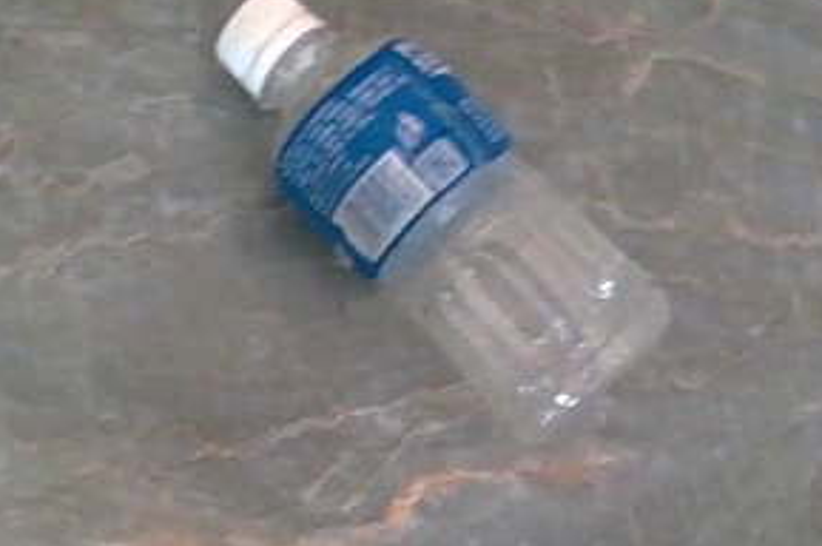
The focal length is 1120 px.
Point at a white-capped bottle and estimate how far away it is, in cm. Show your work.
Pixel: (405, 172)
Opposite edges: (242, 5), (611, 380)
Span in pixels = √((611 − 242)² + (380 − 5)²) = 526 px
Real span ≈ 15.9 cm
Depth = focal length × real span / span in pixels = 1120 × 15.9 / 526 = 33.9 cm
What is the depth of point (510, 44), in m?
0.417
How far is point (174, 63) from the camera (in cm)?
36.1
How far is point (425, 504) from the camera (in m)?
0.366
